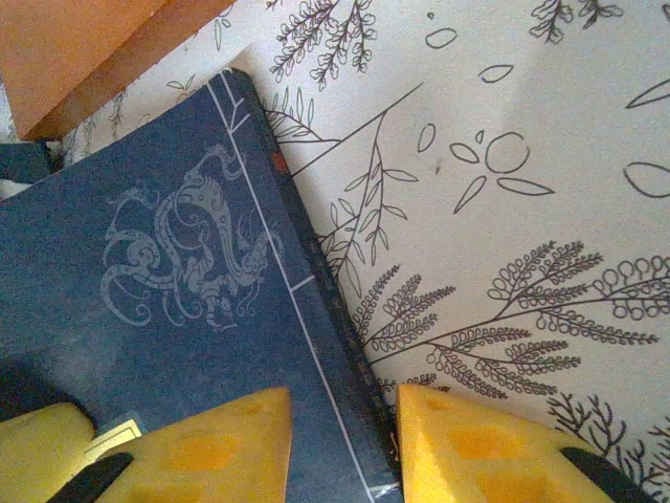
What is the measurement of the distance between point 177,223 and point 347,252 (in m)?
0.058

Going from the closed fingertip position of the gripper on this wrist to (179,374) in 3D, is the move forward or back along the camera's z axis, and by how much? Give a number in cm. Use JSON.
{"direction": "forward", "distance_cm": 3.7}

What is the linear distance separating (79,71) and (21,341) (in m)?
0.116

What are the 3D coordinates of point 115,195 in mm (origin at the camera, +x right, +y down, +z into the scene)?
(-77, -19, 141)

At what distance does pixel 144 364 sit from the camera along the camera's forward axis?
0.138 metres

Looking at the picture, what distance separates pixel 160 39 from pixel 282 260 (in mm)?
94

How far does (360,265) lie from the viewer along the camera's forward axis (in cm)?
10.1

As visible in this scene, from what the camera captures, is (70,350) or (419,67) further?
(70,350)

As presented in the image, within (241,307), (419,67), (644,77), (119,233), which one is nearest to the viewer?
(644,77)

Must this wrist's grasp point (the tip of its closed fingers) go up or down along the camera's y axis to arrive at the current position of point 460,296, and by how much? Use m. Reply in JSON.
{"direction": "up", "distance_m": 0.026}

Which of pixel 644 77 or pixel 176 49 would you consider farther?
pixel 176 49

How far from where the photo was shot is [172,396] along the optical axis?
132 mm

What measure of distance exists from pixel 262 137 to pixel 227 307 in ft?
0.159

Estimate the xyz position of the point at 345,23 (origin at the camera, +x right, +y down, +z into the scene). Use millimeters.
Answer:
(2, -56, 100)

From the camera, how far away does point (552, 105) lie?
7.3 centimetres

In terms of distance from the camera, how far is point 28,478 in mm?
124

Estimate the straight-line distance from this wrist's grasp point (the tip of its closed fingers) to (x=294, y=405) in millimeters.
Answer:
18

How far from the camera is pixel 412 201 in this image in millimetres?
91

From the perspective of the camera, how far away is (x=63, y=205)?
0.501ft

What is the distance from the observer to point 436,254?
8.8 centimetres

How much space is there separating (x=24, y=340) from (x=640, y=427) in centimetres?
21.3

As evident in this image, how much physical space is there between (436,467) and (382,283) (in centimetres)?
4.3

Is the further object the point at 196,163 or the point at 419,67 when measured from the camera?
the point at 196,163

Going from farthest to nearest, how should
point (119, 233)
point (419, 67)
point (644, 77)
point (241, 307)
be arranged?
point (119, 233)
point (241, 307)
point (419, 67)
point (644, 77)

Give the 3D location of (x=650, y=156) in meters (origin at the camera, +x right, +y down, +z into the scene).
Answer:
(0.050, -0.015, 0.065)

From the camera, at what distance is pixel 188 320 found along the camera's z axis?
0.412ft

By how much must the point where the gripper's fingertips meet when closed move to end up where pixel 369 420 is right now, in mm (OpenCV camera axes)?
(6, 4, 2)
